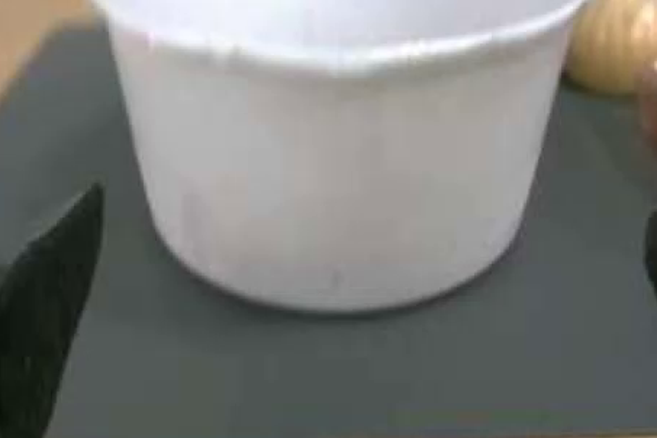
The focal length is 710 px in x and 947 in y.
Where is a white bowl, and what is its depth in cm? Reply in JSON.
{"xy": [341, 99], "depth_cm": 25.0}
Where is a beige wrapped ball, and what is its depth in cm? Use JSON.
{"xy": [625, 26], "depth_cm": 45.2}
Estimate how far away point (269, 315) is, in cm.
30.8
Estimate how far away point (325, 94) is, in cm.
24.9
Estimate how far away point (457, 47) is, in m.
0.247
